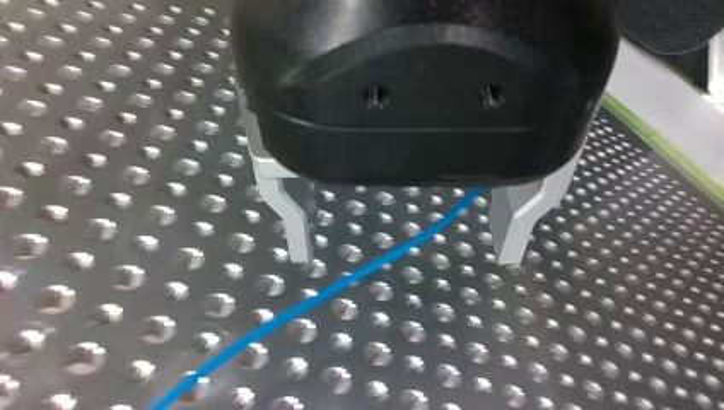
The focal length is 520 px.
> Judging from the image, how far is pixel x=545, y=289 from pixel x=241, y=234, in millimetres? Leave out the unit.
148
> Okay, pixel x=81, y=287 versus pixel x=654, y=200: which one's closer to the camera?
pixel x=81, y=287
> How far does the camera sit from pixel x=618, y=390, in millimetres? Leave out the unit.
224
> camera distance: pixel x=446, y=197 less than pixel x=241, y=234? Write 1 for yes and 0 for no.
0
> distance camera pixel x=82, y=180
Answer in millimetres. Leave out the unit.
175
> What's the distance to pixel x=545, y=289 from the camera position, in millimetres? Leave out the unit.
250
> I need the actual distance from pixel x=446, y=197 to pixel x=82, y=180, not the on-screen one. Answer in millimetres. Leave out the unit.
164
